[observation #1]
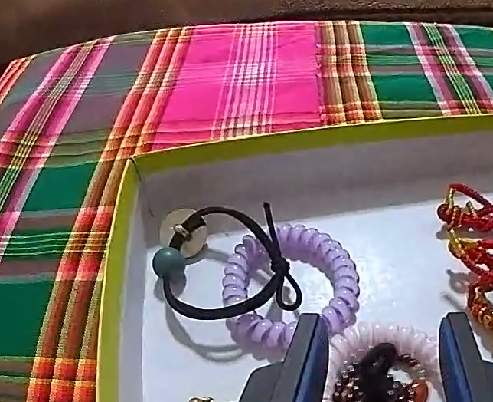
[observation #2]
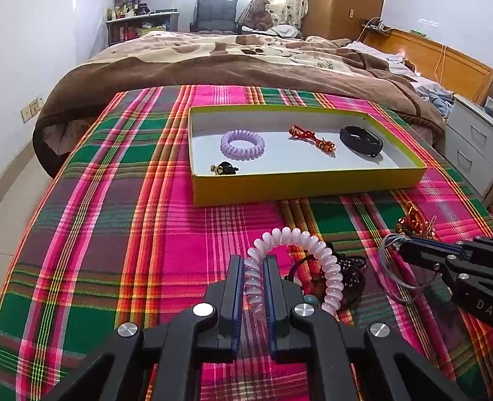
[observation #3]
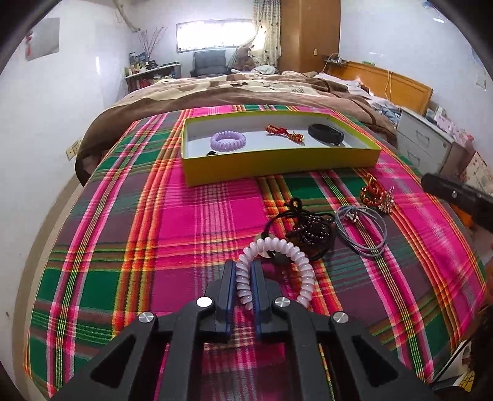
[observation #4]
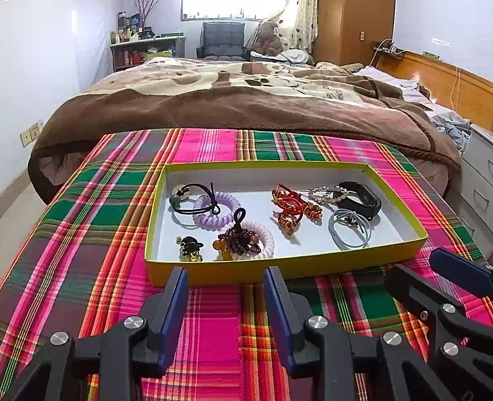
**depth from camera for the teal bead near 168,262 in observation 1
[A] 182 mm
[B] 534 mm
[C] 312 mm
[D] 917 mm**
A

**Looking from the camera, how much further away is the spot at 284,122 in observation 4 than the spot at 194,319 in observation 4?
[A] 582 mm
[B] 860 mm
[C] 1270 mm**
A

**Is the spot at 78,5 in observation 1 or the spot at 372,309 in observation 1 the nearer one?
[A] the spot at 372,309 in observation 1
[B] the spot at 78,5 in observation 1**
A

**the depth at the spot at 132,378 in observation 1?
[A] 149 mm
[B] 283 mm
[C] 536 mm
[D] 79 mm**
A

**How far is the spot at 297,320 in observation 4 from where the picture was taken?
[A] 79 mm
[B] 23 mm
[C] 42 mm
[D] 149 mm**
A

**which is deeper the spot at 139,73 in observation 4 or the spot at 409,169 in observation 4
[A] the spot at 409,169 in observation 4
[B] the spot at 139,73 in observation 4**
B

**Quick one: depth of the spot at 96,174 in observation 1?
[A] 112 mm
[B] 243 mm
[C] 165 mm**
B

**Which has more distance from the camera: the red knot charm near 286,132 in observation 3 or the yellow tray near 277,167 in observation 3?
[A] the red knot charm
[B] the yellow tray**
A

